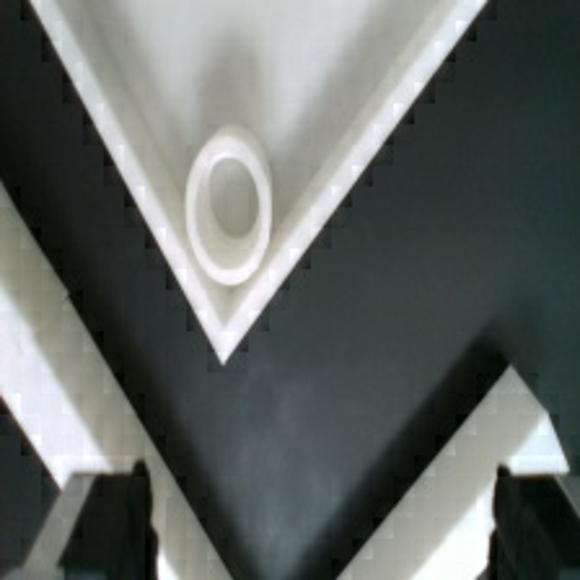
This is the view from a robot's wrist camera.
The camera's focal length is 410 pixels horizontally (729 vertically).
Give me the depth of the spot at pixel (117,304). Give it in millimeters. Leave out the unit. 188
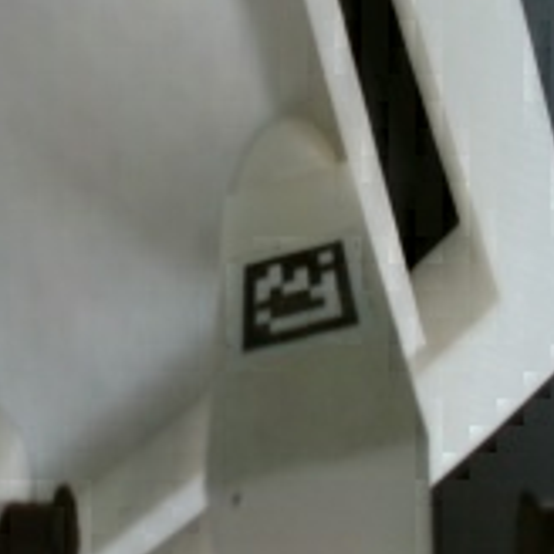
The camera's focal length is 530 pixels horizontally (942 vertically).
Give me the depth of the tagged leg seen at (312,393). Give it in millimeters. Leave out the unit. 82
